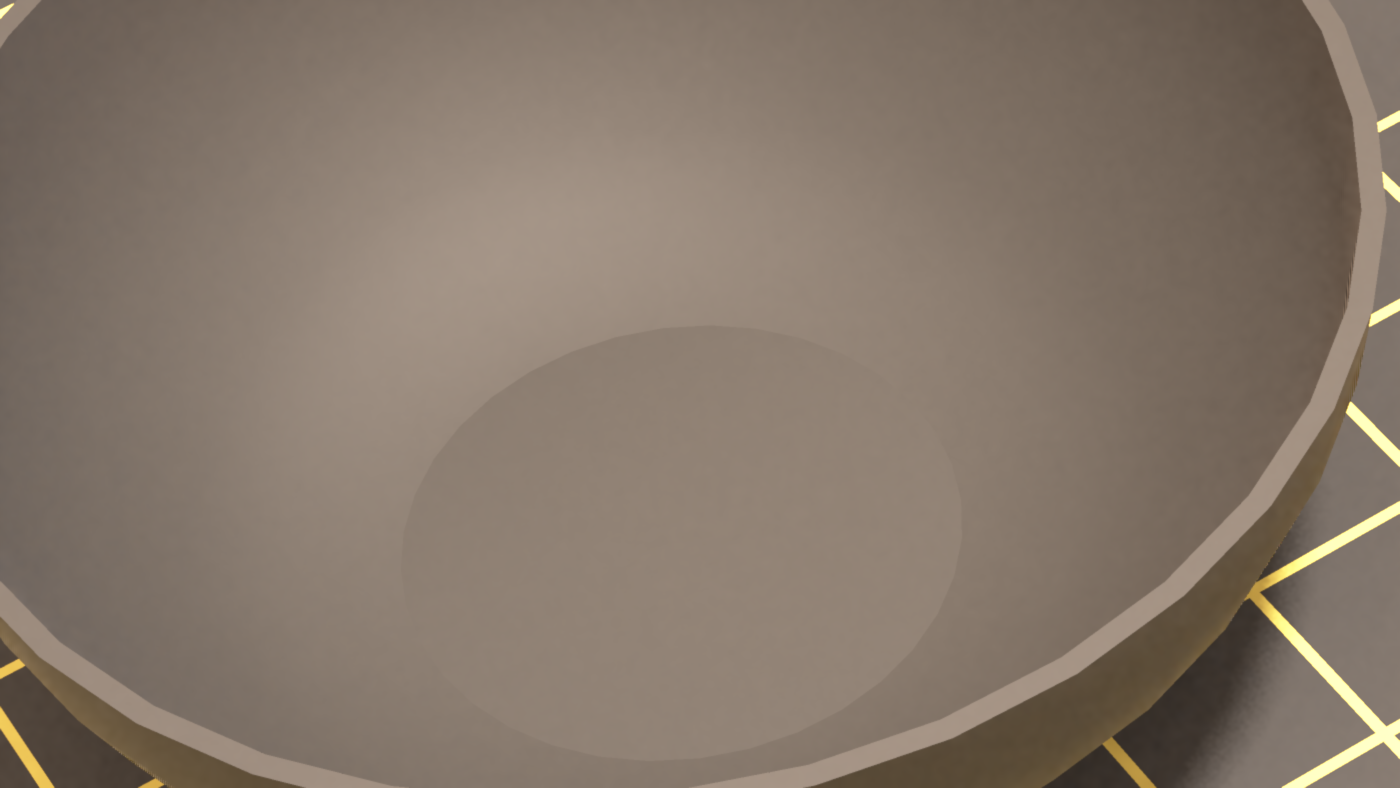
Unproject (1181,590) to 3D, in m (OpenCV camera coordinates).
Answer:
(0.054, 0.022, 0.546)

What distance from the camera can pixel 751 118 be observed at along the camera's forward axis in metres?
0.675

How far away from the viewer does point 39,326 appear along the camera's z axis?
2.078 feet

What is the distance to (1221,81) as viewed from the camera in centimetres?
63.2

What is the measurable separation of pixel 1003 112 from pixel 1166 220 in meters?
0.032

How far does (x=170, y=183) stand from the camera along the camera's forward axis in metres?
0.655

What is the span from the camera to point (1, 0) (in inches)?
28.86

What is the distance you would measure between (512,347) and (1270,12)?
0.388ft

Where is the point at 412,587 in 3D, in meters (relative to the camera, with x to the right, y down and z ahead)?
(-0.038, 0.026, 0.642)

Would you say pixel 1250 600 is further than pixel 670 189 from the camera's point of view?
No

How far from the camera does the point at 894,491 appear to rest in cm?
64.3

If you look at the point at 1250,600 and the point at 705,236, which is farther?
the point at 705,236

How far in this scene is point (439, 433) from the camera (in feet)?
2.161

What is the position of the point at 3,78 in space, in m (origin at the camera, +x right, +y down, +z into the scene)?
(-0.091, -0.041, 0.629)

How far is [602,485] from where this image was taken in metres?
0.650

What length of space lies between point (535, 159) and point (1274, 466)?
154 mm

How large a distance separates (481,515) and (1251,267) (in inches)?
4.28

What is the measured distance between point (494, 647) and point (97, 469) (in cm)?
5.7

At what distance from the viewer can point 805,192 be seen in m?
0.672
